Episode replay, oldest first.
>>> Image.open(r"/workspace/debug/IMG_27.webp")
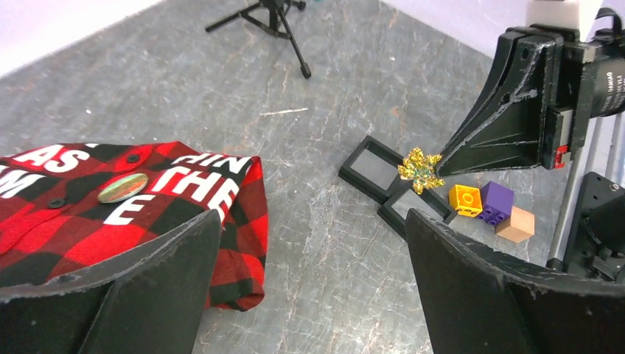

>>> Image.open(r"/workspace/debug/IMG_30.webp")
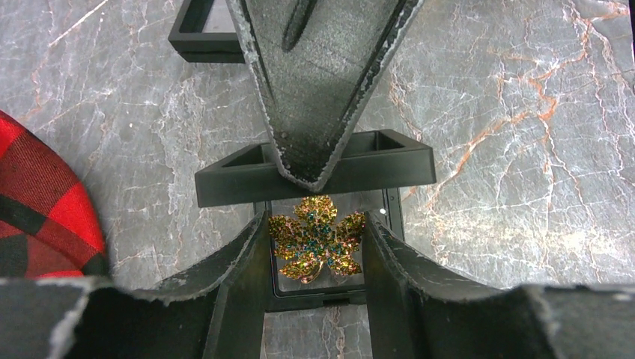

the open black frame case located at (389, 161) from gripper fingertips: 6.8 centimetres
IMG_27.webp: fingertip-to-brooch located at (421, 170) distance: 16.7 centimetres
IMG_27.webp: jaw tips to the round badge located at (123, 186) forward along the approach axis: 9.5 centimetres
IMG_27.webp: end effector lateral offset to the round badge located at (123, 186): left by 17.2 centimetres
